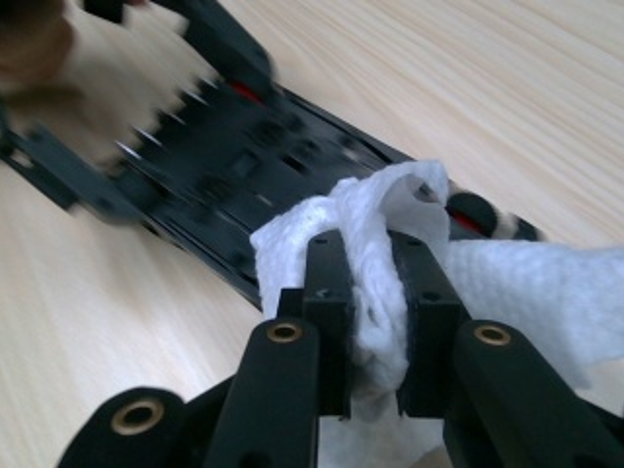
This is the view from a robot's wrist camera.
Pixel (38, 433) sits 138 millimetres from the camera.
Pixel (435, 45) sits 211 millimetres from the camera.
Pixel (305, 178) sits 140 millimetres from the camera.
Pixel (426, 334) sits 70 millimetres from the camera.
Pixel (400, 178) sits 91 millimetres from the camera.
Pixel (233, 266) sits 126 millimetres from the camera.
